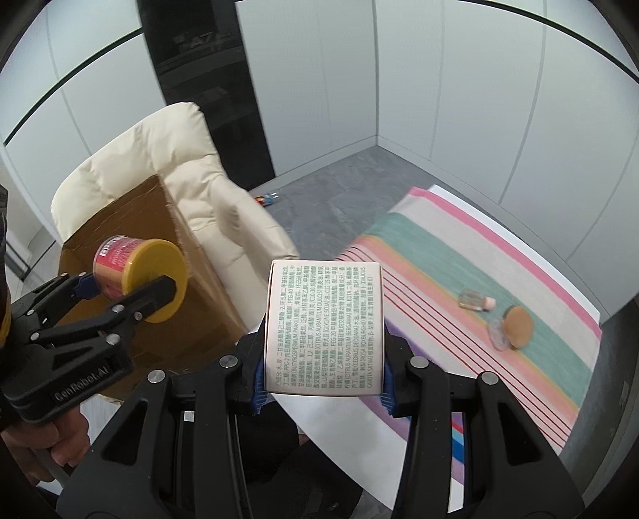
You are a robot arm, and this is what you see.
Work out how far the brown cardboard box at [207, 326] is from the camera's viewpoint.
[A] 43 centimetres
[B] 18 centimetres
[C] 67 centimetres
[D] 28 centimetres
[D] 28 centimetres
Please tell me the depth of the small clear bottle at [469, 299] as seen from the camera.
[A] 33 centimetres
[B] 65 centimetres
[A] 33 centimetres
